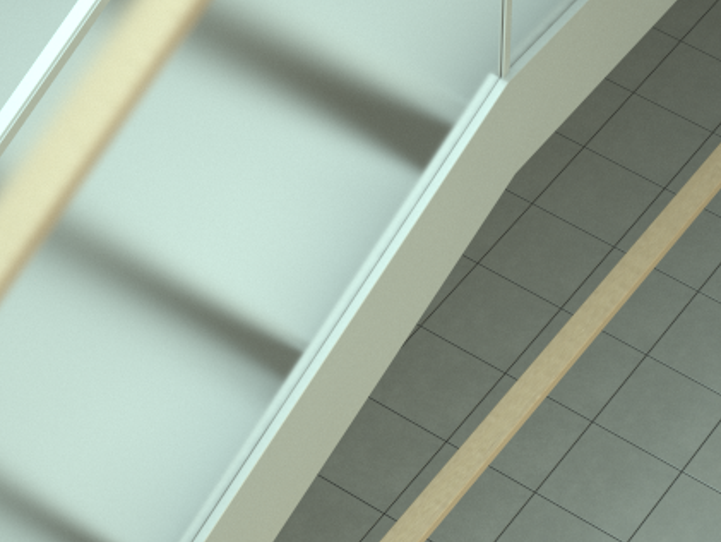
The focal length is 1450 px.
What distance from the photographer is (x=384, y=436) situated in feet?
15.0

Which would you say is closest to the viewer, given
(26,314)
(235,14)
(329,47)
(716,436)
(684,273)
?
(26,314)

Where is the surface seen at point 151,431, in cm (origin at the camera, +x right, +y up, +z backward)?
(-34, -25, -249)

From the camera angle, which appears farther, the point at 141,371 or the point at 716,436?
the point at 716,436

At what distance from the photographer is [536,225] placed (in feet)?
16.8

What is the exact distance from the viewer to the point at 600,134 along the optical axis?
5.41 metres

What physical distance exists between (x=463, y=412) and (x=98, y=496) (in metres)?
2.30

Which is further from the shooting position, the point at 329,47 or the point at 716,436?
the point at 716,436

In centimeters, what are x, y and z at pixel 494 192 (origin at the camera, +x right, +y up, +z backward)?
(27, 15, -318)

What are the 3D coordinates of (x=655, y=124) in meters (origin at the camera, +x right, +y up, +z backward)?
(1.02, 0.49, -5.44)

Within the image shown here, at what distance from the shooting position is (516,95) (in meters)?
3.09

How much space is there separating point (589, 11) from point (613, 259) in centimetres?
189

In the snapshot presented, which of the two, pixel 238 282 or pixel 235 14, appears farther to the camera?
pixel 238 282

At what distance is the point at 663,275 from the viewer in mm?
4963

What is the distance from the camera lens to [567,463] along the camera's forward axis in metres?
4.46

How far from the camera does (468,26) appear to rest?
2.86 m

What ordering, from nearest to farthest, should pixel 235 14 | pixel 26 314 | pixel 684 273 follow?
pixel 26 314 → pixel 235 14 → pixel 684 273

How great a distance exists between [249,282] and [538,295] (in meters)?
2.47

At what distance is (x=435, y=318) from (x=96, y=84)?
2.86 m

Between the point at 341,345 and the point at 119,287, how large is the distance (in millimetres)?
689

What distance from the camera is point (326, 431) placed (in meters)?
2.97

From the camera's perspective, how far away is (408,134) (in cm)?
283

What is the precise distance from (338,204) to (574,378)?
6.97 ft
